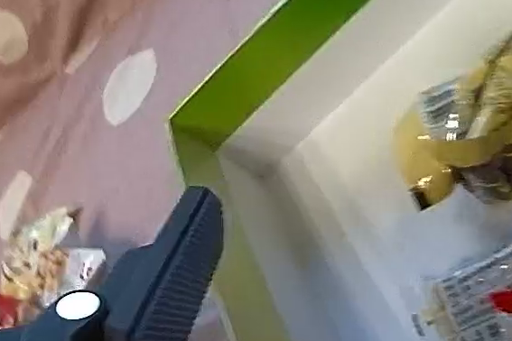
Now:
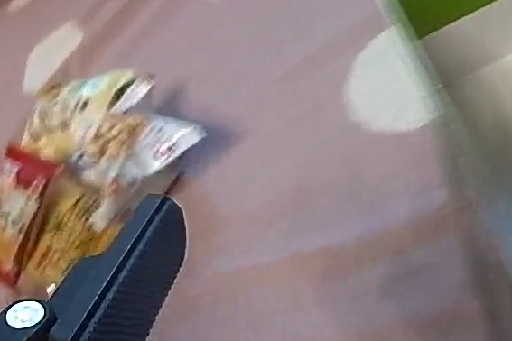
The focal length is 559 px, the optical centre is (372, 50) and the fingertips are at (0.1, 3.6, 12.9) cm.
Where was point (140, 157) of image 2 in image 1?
[69, 283]
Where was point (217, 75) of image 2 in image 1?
[125, 195]
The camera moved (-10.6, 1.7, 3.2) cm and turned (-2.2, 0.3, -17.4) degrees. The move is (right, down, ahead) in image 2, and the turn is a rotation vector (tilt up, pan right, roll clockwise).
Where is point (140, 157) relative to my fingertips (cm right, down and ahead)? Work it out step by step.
In image 1: (69, 283)
Lens distortion: too large to triangulate
Depth by eye ≈ 26.0 cm
Right of the camera ≈ -11.7 cm
Down from the camera ≈ 5.4 cm
From the fingertips = (right, down, depth) - fingertips = (-11.7, 5.4, 26.0) - (0.1, 3.6, 12.9) = (-11.8, 1.8, 13.1) cm
Between the fingers? no
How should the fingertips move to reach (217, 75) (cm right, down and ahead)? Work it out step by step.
In image 1: (125, 195)
Lens distortion: too large to triangulate
Depth by eye ≈ 33.2 cm
Right of the camera ≈ -9.5 cm
Down from the camera ≈ 1.5 cm
From the fingertips = (right, down, depth) - fingertips = (-9.5, 1.5, 33.2) - (0.1, 3.6, 12.9) = (-9.6, -2.1, 20.3) cm
Between the fingers? no
